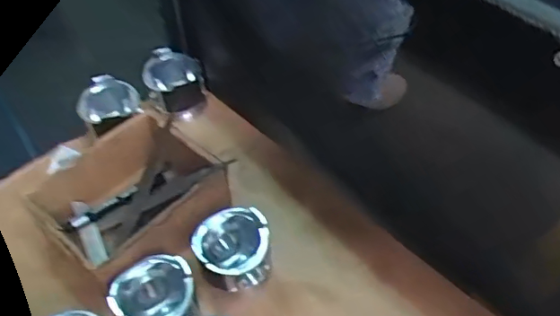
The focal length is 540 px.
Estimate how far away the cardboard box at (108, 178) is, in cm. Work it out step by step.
Opposite edges: (98, 279), (224, 172)
Real span ≈ 20.4 cm
Apparent span = sqrt((224 - 98)^2 + (279 - 172)^2) = 165 px
Depth = focal length * real span / apparent span = 540 * 20.4 / 165 = 66.8 cm
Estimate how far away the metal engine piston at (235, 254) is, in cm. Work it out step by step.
Opposite edges: (230, 207), (230, 291)
Real span ≈ 9.8 cm
Apparent span = 291 - 207 = 84 px
Depth = focal length * real span / apparent span = 540 * 9.8 / 84 = 63.0 cm
